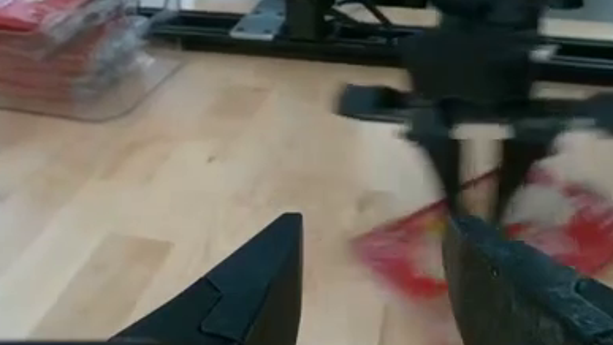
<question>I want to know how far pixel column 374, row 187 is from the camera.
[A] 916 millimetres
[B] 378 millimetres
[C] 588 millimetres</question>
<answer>B</answer>
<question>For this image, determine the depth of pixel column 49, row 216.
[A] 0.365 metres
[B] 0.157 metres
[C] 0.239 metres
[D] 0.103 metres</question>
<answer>A</answer>
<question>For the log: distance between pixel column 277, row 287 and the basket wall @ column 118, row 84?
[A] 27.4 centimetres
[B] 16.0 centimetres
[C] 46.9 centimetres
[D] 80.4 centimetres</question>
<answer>C</answer>
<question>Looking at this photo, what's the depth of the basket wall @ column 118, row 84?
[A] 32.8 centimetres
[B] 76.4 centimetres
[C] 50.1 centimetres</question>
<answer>C</answer>
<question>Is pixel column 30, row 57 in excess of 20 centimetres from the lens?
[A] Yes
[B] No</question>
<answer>A</answer>
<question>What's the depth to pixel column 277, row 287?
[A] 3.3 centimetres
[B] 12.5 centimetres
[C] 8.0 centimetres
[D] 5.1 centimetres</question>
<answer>C</answer>
